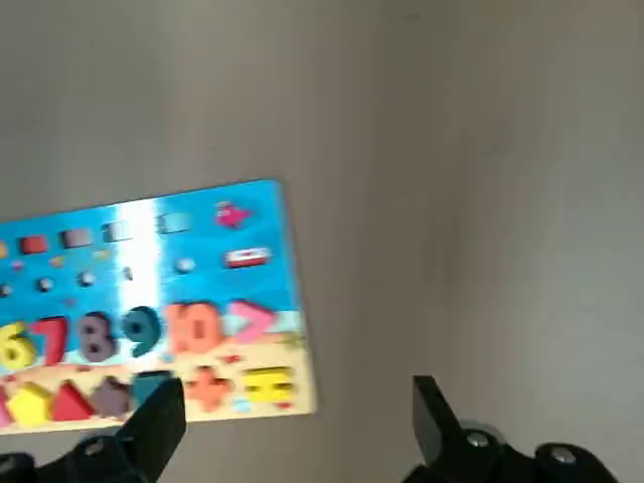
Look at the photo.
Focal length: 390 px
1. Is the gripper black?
yes, it is black
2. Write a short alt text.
A colorful number and shape puzzle board lies on a plain grey-brown surface near a black gripper.
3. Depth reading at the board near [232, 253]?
roughly 28.0 centimetres
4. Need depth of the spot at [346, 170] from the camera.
roughly 26.7 centimetres
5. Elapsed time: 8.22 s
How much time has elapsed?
8.22 s
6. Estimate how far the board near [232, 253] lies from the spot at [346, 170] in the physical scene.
roughly 9.9 centimetres
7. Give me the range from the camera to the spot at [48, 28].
roughly 27.6 centimetres
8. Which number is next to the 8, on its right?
the 9
